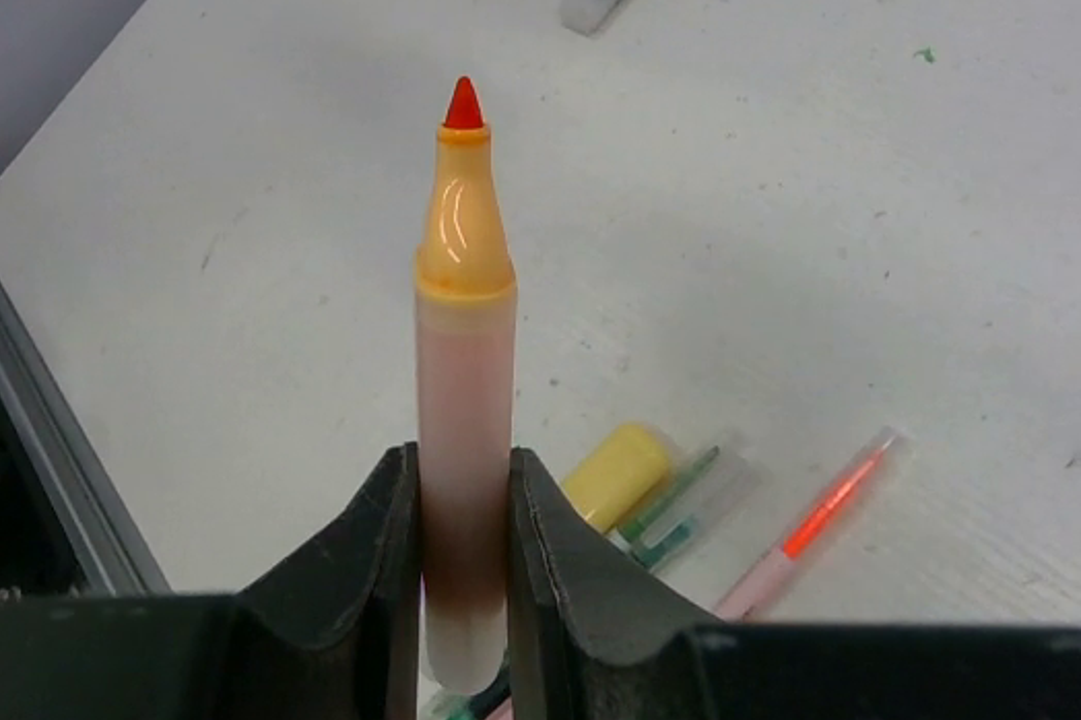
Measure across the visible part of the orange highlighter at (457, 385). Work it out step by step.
True size ≈ 1.3 cm
Edges: (417, 385), (512, 385)
Apparent size = 512 - 417 = 95 px
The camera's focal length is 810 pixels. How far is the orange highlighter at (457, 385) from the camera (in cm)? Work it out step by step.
Depth = focal length × true size / apparent size = 810 × 1.3 / 95 = 11.1 cm
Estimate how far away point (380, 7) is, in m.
0.469
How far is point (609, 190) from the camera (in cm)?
34.7
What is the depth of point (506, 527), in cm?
12.5
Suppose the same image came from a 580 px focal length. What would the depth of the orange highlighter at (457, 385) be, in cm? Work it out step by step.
Depth = focal length × true size / apparent size = 580 × 1.3 / 95 = 7.9 cm
